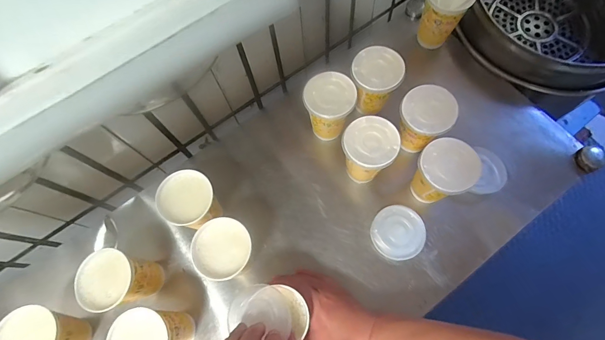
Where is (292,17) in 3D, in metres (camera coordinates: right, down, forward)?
(-0.016, -0.253, 0.556)

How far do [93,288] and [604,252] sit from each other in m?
1.861

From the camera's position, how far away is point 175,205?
45.0 centimetres

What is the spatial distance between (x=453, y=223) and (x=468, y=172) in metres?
0.126

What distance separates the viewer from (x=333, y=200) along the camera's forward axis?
55.1 centimetres

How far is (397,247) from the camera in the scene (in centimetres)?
50.9

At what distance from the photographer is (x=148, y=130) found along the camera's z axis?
571mm

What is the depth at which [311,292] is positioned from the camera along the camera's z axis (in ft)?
1.430

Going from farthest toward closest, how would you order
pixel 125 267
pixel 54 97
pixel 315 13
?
1. pixel 315 13
2. pixel 125 267
3. pixel 54 97

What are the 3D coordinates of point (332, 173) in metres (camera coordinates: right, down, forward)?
(0.052, 0.007, 0.593)

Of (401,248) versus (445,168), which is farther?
(401,248)

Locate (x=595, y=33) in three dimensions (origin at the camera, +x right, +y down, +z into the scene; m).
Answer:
(0.581, -0.270, 0.666)

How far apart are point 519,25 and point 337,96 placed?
46.3 cm

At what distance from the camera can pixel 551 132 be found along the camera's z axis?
1.839ft

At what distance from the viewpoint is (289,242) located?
21.12 inches

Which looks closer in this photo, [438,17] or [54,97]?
[54,97]

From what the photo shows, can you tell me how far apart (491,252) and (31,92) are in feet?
1.844

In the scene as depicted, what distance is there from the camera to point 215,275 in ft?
1.395

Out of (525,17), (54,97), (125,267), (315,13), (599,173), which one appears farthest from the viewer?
(599,173)

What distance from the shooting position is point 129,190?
24.98 inches

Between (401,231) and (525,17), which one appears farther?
(525,17)

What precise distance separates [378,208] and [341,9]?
0.366 meters

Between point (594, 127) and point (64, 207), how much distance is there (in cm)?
169.8
